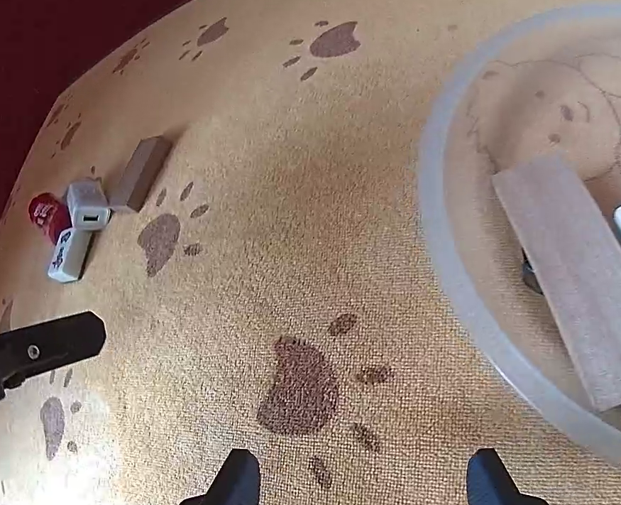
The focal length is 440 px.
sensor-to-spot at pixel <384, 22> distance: 274 millimetres
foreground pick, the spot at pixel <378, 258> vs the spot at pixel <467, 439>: the spot at pixel <467, 439>
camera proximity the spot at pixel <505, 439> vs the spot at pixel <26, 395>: the spot at pixel <505, 439>
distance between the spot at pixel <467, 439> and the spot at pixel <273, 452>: 84 millimetres
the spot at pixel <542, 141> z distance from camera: 182 millimetres
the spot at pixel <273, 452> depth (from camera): 174 millimetres
